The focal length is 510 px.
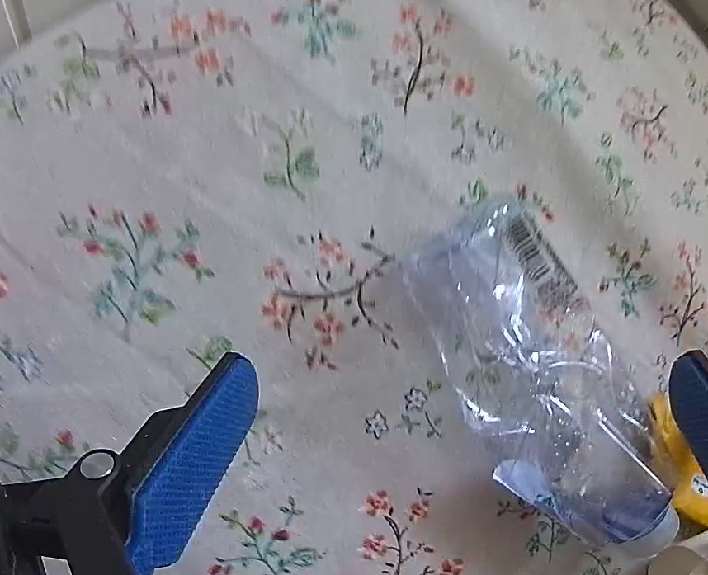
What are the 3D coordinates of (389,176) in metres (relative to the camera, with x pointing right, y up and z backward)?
(0.014, 0.045, -0.203)

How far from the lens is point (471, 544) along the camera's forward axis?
0.191 m

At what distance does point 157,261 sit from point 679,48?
356 mm

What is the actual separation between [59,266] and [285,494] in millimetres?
110

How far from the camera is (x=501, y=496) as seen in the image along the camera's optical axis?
7.84 inches

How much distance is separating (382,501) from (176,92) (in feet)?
0.564

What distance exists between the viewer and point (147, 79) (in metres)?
0.174

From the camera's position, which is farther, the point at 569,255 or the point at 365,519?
the point at 569,255

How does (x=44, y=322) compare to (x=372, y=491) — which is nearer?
(x=44, y=322)

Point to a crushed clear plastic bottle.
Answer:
(533, 365)

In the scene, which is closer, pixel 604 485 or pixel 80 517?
pixel 80 517

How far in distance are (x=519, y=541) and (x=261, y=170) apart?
18.9 cm

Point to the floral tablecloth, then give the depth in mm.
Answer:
(153, 175), 172 mm

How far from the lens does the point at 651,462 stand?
216 mm

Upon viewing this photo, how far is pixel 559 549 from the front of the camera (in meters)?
0.204

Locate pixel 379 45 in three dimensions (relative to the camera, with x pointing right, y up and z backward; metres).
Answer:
(0.008, 0.108, -0.210)

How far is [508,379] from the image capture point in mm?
195

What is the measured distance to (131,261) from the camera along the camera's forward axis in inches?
6.54

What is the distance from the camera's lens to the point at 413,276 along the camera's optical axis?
0.195 metres
